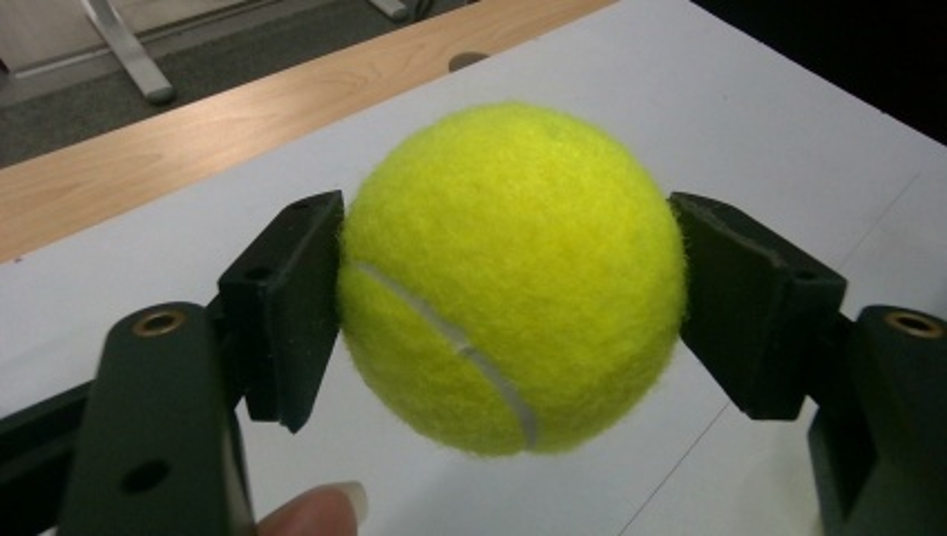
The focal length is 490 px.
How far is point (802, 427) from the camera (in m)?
0.255
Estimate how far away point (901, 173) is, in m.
0.384
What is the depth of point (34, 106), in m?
1.212
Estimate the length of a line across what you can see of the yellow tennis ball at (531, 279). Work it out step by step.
Actual size ≈ 6.7 cm
Edges: (340, 279), (684, 279)
Apparent size = 684 − 340 = 344 px
